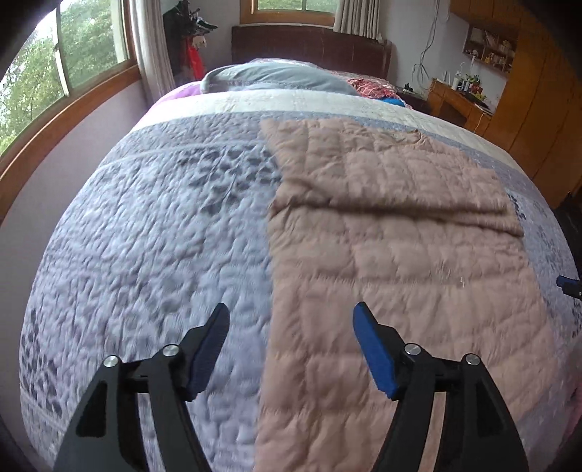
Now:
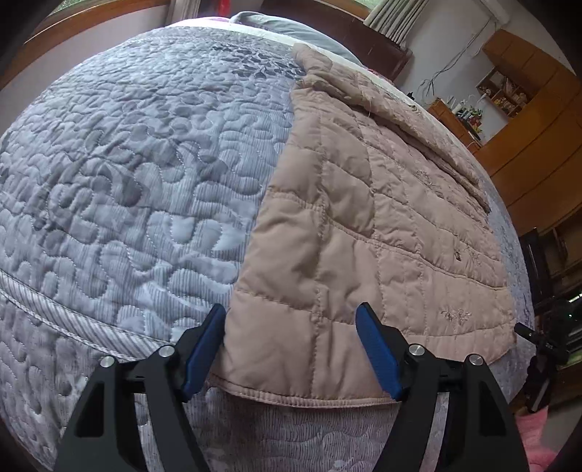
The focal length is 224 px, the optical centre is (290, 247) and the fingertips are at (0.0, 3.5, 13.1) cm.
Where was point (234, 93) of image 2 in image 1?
[208, 255]
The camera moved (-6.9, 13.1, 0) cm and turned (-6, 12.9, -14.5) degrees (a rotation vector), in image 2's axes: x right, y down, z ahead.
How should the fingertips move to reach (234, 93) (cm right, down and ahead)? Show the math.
In image 1: (208, 255)
Lens distortion: too large to triangulate
Depth by eye ≈ 20.1 cm
Right of the camera ≈ -6.3 cm
Down from the camera ≈ -17.2 cm
Offset = (right, down, depth) - fingertips = (-6.3, -17.2, 20.1) - (0.0, 3.5, 13.1) = (-6.3, -20.7, 7.0) cm
Between the fingers? no
